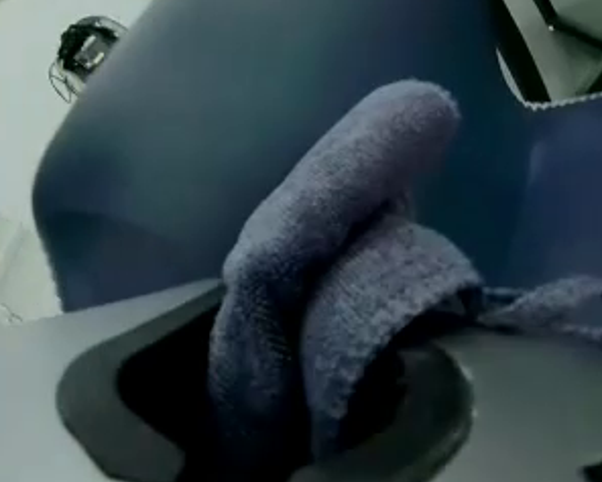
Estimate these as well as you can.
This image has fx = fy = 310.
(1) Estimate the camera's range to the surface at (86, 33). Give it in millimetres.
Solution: The camera sees the surface at (86, 33) at a depth of 890 millimetres.
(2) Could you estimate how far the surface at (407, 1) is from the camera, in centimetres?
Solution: The surface at (407, 1) lies at roughly 19.1 centimetres from the camera.
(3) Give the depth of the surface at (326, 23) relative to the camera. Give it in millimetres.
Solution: The surface at (326, 23) is at a depth of 194 millimetres.
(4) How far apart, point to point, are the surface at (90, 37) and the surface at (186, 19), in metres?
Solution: The distance of the surface at (90, 37) from the surface at (186, 19) is about 1.226 metres.
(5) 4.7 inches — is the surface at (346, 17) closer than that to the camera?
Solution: No.
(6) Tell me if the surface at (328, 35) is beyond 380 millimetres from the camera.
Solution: No.
